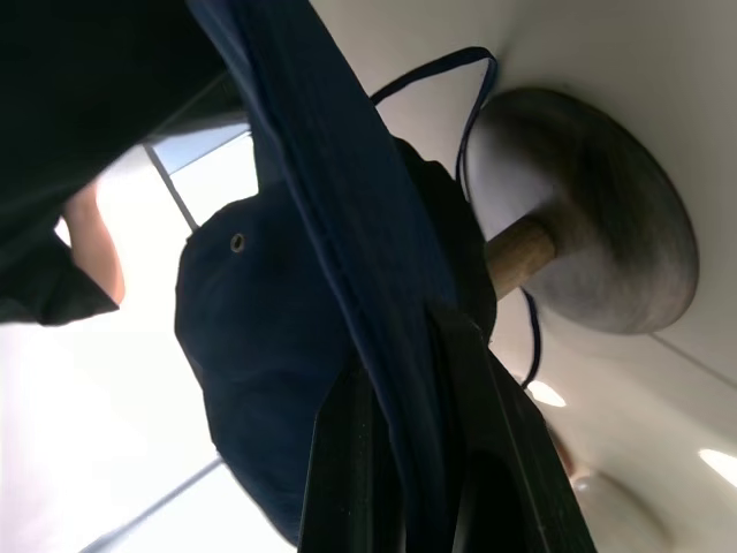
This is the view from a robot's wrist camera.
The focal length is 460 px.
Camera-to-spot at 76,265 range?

Approximately 67.5 centimetres

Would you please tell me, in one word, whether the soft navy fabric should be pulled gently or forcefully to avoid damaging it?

Gently

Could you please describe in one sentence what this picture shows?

A dark gripper is at the brim of a navy blue fabric hat with a cord, beside a short wooden post on a round grey-brown base standing on a pale surface.

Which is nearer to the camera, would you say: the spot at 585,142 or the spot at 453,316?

The spot at 453,316

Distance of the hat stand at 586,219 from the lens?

Approximately 18.3 centimetres

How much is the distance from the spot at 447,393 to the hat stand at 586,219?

Approximately 14.7 centimetres

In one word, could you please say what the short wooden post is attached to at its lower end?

Base

